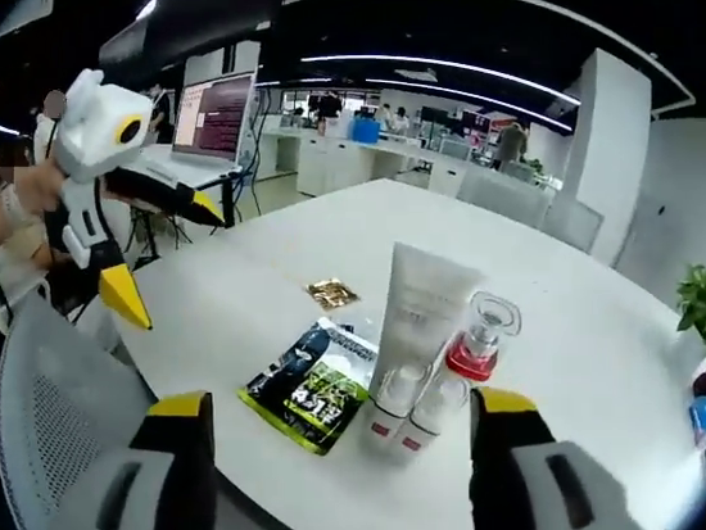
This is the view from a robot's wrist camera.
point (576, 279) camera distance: 60 cm.
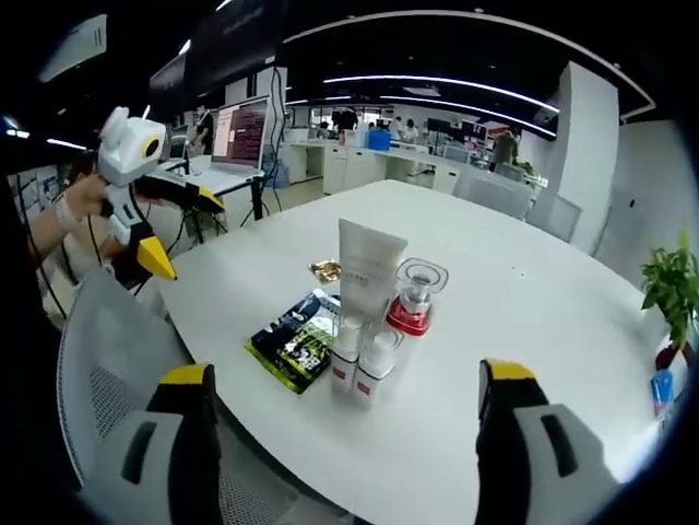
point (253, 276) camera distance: 42 cm.
